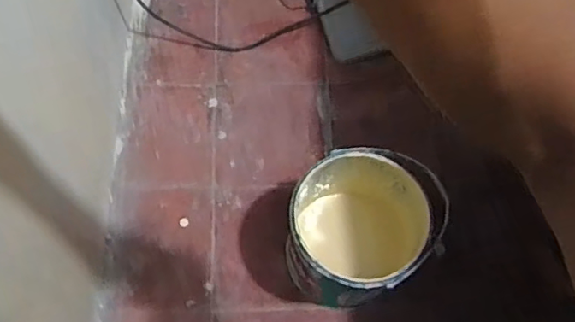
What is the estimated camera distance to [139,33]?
1.055 metres

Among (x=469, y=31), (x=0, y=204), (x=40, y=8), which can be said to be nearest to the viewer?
(x=469, y=31)

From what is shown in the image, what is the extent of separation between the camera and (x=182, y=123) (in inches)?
38.76

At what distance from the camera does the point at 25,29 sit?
60.8cm

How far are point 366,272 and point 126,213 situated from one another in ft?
1.284

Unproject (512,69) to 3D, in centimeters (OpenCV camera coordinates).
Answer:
(8.7, -3.6, 22.3)

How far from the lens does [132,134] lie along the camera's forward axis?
0.967m

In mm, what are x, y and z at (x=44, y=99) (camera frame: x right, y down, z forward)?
(-284, -72, 661)

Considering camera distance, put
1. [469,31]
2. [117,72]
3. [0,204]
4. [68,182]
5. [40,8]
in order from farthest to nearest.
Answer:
[117,72]
[68,182]
[40,8]
[0,204]
[469,31]

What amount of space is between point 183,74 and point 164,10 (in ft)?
0.470

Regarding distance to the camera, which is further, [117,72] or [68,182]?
[117,72]

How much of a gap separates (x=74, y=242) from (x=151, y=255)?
170mm

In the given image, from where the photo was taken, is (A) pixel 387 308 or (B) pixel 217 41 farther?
(B) pixel 217 41

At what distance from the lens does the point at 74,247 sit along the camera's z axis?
73.3cm

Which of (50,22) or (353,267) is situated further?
(353,267)

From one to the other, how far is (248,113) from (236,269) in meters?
0.276

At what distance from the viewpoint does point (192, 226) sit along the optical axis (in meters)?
0.911

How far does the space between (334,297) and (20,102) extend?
19.11 inches

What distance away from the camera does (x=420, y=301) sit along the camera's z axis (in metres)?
0.908

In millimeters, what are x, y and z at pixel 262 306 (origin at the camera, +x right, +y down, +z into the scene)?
(-38, 221, 867)

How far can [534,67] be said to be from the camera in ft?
0.731

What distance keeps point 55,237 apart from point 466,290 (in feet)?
2.003

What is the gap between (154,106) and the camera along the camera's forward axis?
994mm
